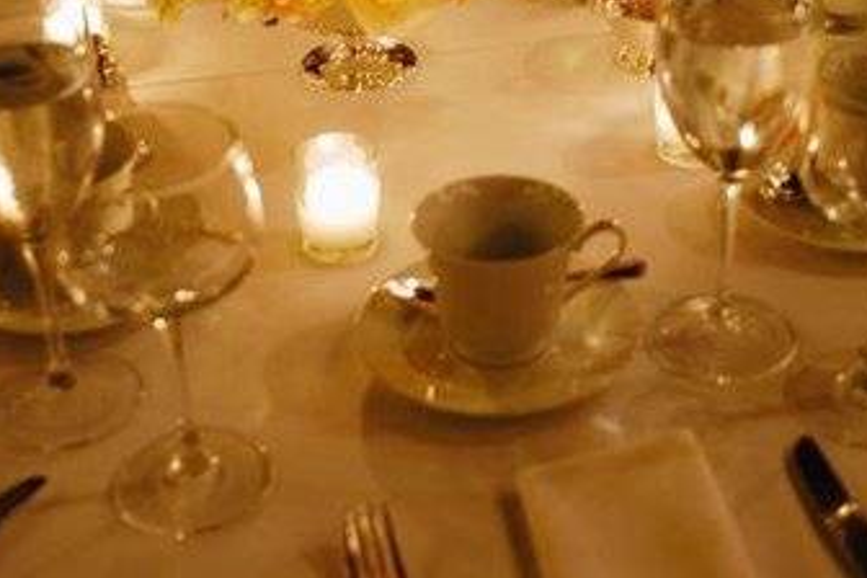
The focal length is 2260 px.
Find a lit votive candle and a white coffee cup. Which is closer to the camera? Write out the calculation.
Lit votive candle: pixel (339, 197), depth ≈ 122.7 cm
White coffee cup: pixel (507, 264), depth ≈ 108.7 cm
Depths: 108.7 < 122.7
Closer to the camera: white coffee cup
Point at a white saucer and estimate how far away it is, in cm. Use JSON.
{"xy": [499, 390], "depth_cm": 110.9}
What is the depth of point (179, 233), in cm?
103.4
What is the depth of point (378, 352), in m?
1.136
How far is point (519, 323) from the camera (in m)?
1.109
